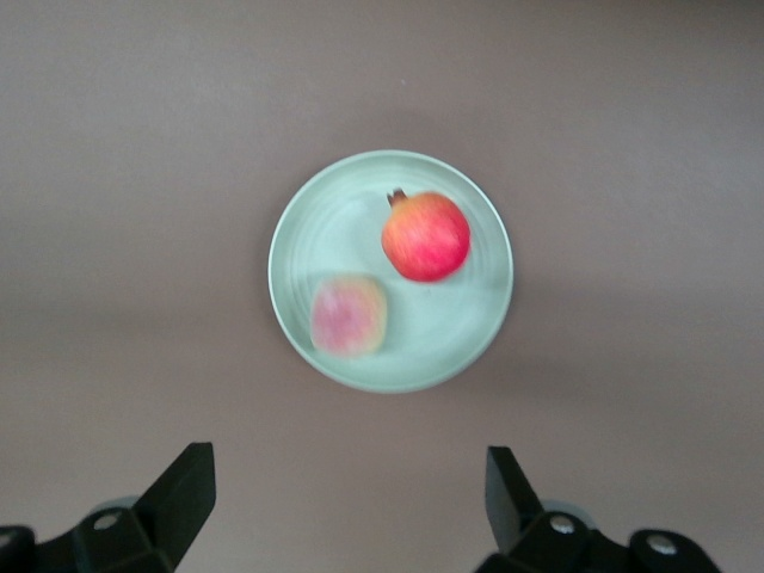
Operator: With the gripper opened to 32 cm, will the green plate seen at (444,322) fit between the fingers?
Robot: yes
